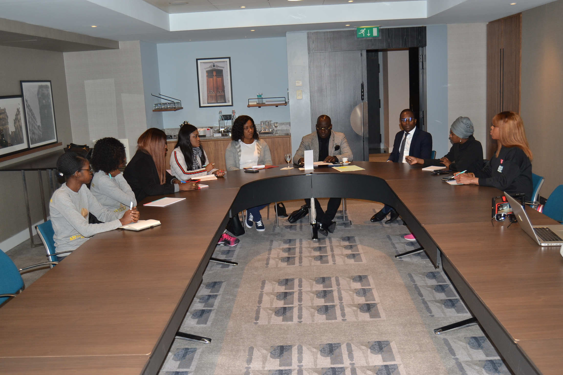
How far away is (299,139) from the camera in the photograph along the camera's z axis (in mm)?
7512

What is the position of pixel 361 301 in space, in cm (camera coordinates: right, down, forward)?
(61, 87, 345)

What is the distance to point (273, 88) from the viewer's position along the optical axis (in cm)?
788

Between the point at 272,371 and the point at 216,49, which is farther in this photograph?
the point at 216,49

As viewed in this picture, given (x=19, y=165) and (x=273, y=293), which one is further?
(x=19, y=165)

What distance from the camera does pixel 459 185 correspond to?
3.84 metres

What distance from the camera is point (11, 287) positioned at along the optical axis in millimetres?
2576

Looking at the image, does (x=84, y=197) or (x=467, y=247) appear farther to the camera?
(x=84, y=197)

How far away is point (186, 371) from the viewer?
2688 millimetres

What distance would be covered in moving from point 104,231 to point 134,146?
4447 millimetres

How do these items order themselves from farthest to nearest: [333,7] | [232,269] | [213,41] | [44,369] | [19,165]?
1. [213,41]
2. [333,7]
3. [19,165]
4. [232,269]
5. [44,369]

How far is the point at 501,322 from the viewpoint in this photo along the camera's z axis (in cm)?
162

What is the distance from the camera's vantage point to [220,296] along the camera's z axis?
3.67 meters

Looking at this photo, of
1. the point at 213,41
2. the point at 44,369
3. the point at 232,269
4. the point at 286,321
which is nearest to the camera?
the point at 44,369

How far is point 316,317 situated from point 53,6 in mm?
3544

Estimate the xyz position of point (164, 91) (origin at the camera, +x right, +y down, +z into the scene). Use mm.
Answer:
(-2033, -1675, 7883)

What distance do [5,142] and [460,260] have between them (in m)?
5.17

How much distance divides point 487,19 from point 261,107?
3.80 metres

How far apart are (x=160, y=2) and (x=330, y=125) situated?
2582 millimetres

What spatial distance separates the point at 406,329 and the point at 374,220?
2.55 meters

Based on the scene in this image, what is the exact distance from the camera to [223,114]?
793 centimetres

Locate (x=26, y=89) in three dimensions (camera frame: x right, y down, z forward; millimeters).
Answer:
(-3237, -1244, 5738)

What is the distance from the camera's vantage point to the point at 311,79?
289 inches
